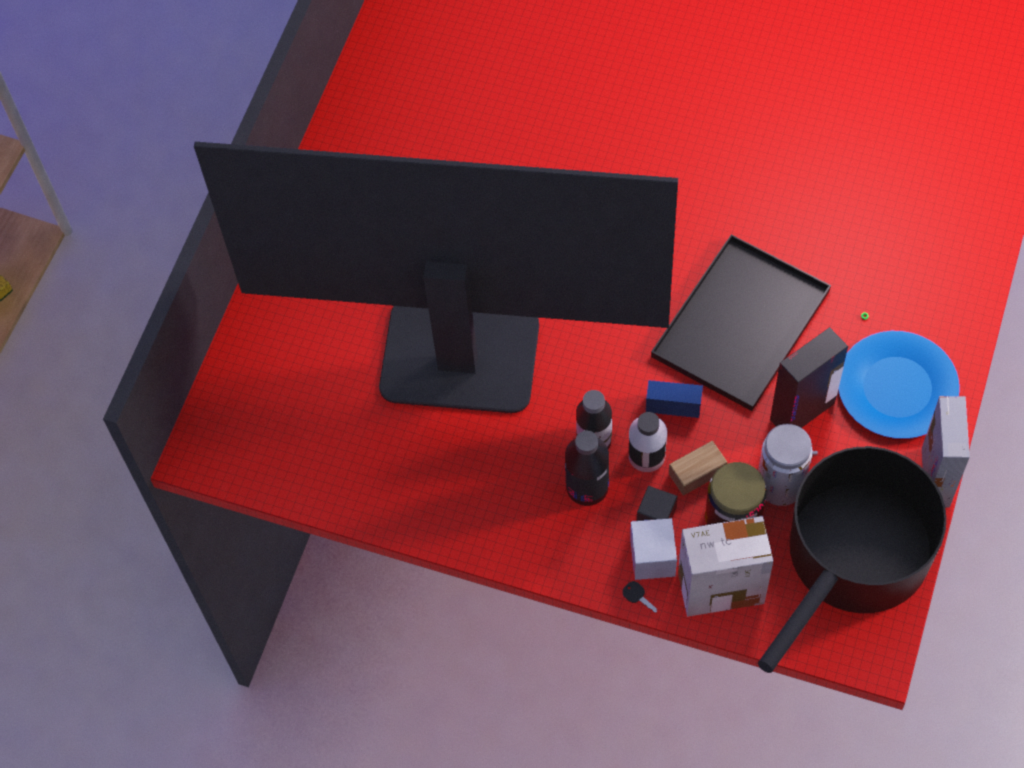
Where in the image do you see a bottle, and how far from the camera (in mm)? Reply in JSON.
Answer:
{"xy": [647, 442], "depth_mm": 2732}

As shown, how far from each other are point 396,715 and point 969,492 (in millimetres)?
1154

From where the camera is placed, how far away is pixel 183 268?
2.748m

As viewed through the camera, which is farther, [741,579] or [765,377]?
[765,377]

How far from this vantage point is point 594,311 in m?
2.723

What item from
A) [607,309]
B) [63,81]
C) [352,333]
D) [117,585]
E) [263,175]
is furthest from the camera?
[63,81]

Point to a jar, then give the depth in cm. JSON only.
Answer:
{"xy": [785, 463], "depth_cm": 265.5}

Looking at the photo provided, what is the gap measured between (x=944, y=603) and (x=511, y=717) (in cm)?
82.3

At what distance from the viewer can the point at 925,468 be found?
2764mm

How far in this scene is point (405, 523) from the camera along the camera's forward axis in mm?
2784

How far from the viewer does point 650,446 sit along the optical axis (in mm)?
2735

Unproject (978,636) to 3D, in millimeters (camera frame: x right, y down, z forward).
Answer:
(851, 460, 3631)

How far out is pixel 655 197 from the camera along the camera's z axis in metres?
2.447

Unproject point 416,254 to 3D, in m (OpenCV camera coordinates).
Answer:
(-0.127, -0.172, 2.640)

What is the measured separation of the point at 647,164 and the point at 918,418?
0.575m

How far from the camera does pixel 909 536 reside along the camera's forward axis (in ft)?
8.995

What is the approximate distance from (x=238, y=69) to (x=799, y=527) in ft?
6.575

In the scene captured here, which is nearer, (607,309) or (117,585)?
(607,309)

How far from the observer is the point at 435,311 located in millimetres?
2720
